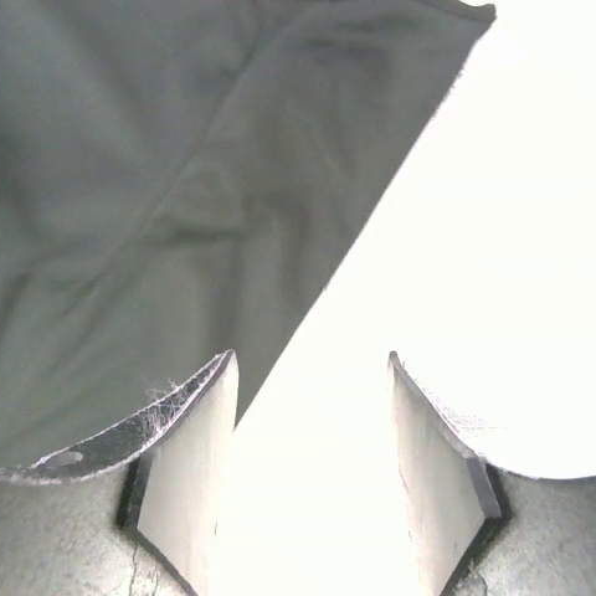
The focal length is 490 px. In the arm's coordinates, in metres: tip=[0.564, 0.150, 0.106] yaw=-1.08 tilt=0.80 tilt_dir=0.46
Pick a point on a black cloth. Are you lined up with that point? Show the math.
Black cloth: pixel (154, 176)
Where the gripper would land, going straight down: (305, 328)
Gap right in the picture ≈ -0.074 m
Gap up in the picture ≈ 0.076 m
Picture right, in the arm's axes = (cos(yaw), sin(yaw)) = (cos(-1.08), sin(-1.08)) = (0.471, -0.882)
Picture up, in the arm's axes = (-sin(yaw), cos(yaw)) = (0.882, 0.471)
Move = gap right × picture right + gap up × picture up = -0.074 × (0.471, -0.882) + 0.076 × (0.882, 0.471) = (0.032, 0.101) m
New position = tip + move = (0.564, 0.150) + (0.032, 0.101) = (0.596, 0.251) m
Distance to move = √(0.032² + 0.101²) = 0.106 m
Lined up (within 0.02 m)? 0.106 ≥ 0.02, so no
